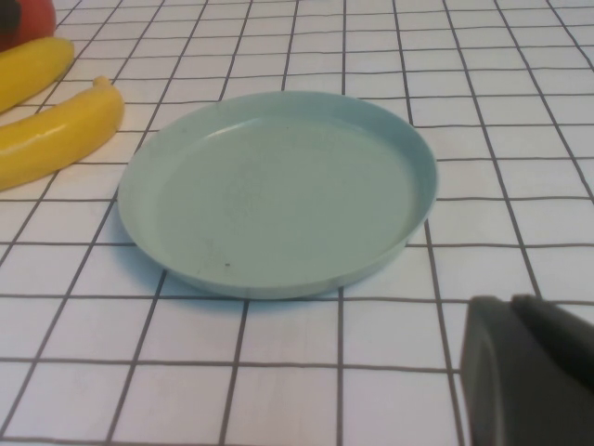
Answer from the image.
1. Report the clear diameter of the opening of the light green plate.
Roughly 0.192 meters
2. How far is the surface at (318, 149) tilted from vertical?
Roughly 90 degrees
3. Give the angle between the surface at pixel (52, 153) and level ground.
Roughly 86 degrees
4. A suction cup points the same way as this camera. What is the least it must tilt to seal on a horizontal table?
Roughly 49 degrees
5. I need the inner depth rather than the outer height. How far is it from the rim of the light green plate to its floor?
Roughly 0.015 meters
